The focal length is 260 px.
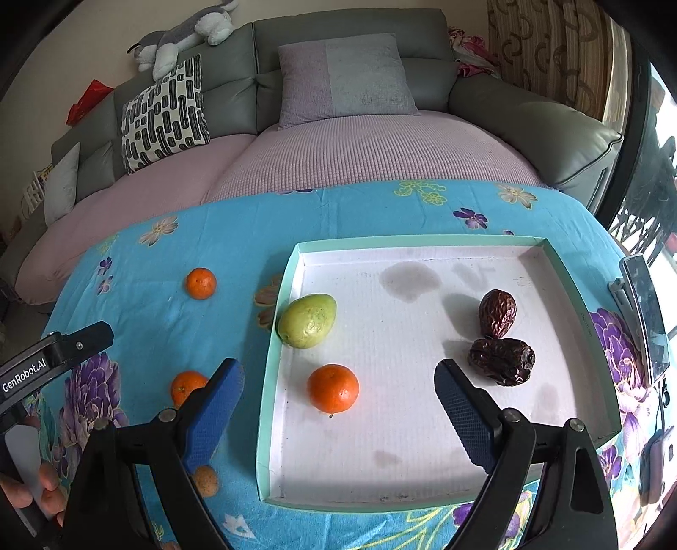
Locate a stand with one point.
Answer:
(625, 302)

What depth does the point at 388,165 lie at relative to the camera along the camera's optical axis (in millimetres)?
411

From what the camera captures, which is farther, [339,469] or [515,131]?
[515,131]

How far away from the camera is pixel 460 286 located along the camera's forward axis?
0.23 meters

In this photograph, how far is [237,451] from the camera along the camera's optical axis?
0.16m

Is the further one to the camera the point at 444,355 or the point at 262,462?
the point at 444,355

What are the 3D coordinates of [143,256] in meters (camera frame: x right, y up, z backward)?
(-0.307, 0.055, -0.326)

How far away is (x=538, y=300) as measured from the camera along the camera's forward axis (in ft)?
0.69

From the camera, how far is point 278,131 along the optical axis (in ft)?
2.04

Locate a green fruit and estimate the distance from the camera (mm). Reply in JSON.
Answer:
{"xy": [307, 321], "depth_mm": 189}

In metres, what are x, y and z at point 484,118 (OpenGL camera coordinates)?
(0.425, 0.498, -0.536)

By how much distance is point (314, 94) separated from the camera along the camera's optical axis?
0.57 metres

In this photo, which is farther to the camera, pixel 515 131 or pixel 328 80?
pixel 328 80

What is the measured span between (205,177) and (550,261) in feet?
2.28

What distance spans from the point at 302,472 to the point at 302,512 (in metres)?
0.03

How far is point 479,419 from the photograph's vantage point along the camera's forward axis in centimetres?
6.8

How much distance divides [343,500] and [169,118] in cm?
102.4

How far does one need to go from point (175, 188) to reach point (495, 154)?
28.47 inches

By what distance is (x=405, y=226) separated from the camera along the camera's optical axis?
0.29m
